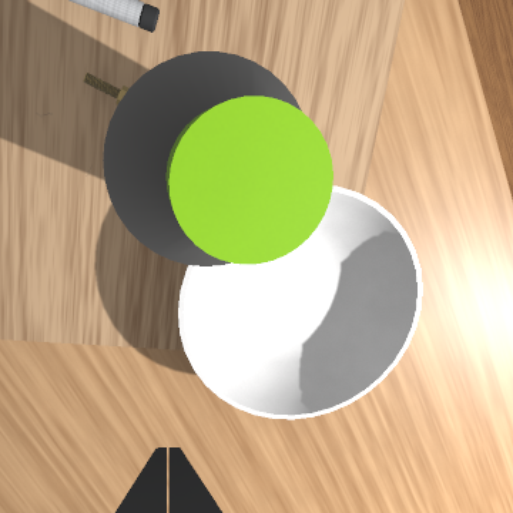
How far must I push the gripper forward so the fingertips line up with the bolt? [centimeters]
12.2cm
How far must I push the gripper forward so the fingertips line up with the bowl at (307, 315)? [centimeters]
13.0cm
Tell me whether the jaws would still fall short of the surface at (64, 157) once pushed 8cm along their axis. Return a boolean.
true
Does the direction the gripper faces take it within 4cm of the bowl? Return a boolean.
false
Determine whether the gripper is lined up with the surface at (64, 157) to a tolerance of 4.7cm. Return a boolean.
false
